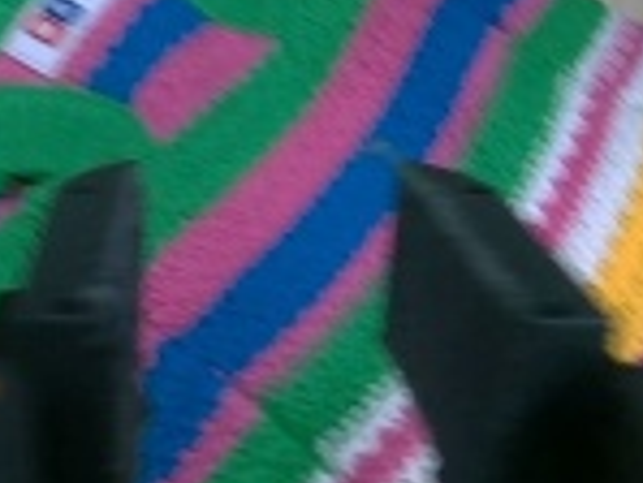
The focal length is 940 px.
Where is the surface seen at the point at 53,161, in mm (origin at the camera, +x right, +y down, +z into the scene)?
(-55, -16, 187)

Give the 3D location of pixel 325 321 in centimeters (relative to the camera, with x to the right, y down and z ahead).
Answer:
(0.0, 1.5, 18.2)

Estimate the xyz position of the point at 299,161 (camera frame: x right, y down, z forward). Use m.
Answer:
(-0.005, -0.017, 0.199)

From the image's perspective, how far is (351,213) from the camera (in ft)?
0.64

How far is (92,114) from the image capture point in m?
0.20

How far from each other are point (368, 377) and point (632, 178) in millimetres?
74

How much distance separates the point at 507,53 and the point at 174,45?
75 millimetres

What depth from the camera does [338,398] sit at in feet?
0.57

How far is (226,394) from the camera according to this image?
17.3cm

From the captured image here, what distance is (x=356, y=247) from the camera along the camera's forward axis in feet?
0.63

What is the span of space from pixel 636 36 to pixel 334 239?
3.67 inches

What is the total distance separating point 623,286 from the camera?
0.19 metres

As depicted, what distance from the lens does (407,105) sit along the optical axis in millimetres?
209

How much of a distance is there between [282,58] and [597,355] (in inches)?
5.89

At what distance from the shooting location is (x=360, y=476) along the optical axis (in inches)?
6.66

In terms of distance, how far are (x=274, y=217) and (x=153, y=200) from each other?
25 millimetres

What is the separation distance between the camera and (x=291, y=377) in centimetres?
17.5

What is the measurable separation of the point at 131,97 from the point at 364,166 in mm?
52
